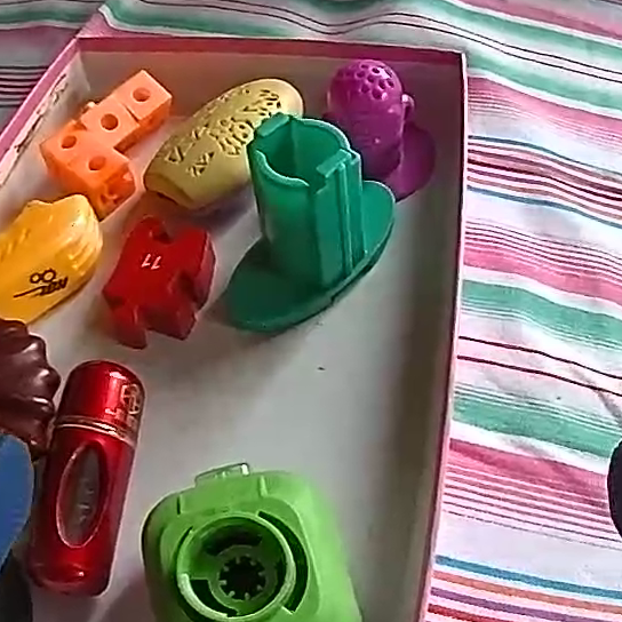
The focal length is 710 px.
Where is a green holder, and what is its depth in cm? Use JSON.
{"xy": [308, 223], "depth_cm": 21.7}
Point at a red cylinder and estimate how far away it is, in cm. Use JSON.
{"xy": [85, 492], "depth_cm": 17.9}
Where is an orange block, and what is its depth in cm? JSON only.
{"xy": [108, 137], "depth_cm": 28.3}
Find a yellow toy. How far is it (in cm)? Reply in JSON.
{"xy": [28, 269], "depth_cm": 23.1}
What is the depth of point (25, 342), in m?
0.204
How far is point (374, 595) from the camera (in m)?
0.177
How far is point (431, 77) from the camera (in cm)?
29.6
